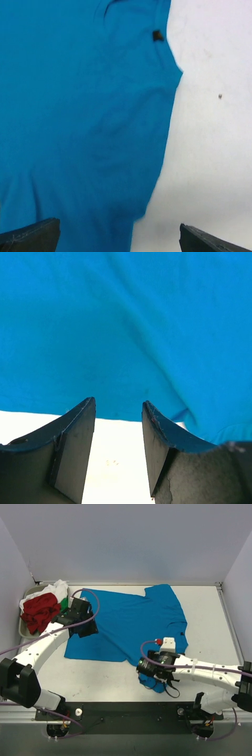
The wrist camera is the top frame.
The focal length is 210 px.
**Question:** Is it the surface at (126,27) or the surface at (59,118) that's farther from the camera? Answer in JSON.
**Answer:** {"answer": "surface at (126,27)"}

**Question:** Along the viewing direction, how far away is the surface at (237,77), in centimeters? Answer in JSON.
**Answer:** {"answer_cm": 31.4}

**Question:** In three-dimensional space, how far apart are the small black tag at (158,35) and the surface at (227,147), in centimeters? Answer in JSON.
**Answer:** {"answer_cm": 18.5}

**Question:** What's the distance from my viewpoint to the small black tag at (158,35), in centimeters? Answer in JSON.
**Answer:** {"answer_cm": 29.9}

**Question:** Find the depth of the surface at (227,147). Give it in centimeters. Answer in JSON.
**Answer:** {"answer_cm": 28.3}

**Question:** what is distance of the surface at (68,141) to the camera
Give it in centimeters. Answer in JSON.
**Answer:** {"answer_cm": 23.8}

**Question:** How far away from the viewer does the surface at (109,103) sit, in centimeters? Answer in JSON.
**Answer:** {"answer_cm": 26.1}

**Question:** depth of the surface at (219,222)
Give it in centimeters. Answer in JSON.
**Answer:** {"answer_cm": 25.7}

